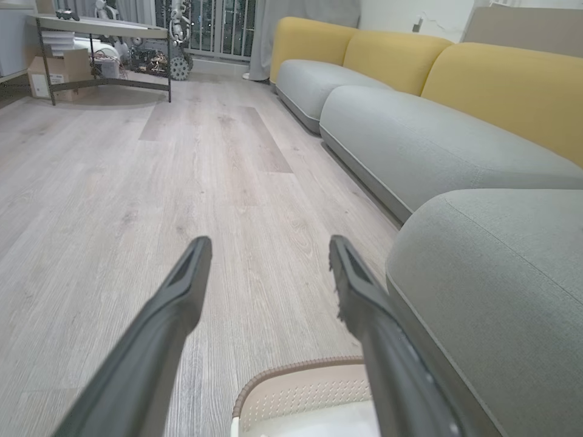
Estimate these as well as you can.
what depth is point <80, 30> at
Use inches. 58.5
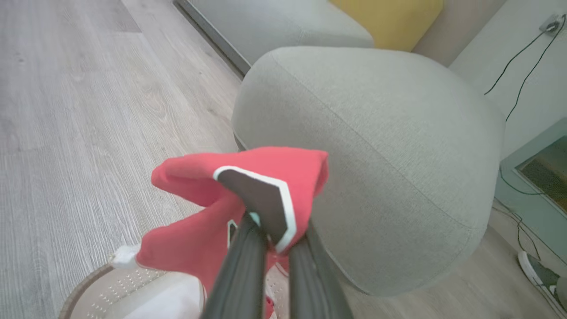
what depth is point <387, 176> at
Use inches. 13.3
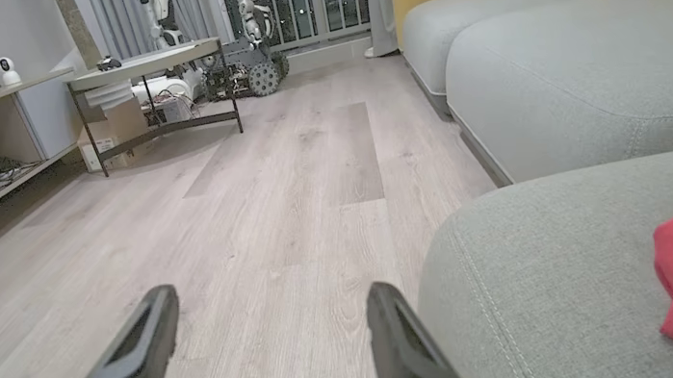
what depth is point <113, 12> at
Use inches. 129.8
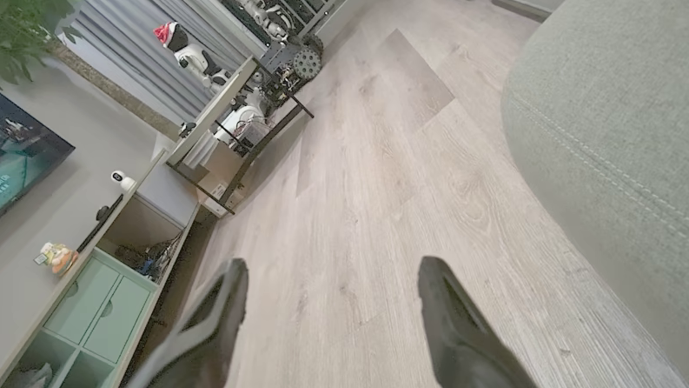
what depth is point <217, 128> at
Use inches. 108.0
